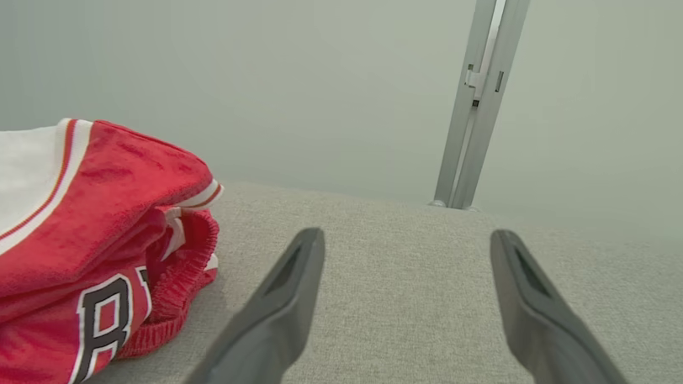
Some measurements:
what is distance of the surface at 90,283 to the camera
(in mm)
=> Roughly 209 mm.
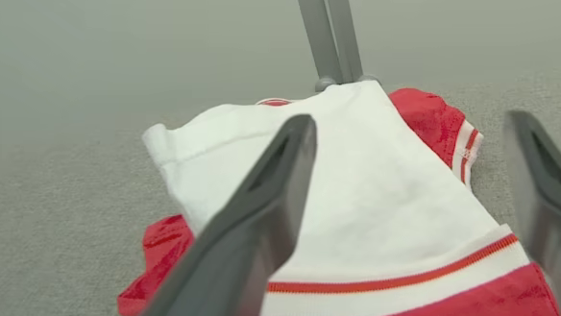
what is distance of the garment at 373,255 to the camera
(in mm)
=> Roughly 195 mm.
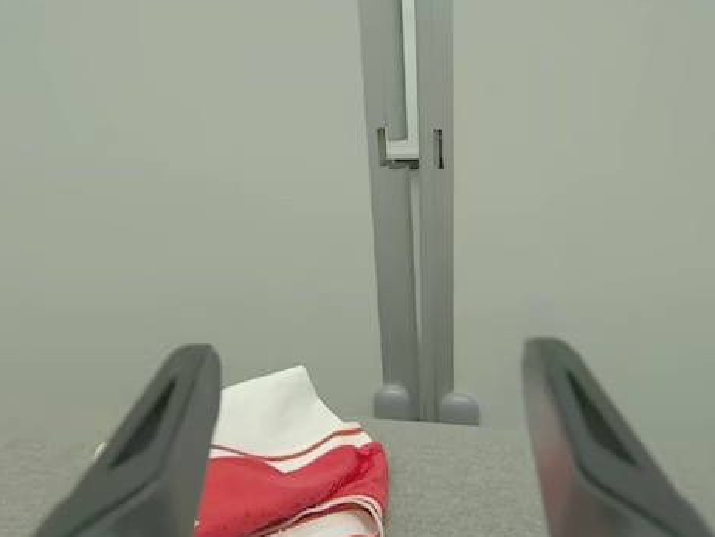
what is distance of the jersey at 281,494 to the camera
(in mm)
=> Roughly 342 mm.
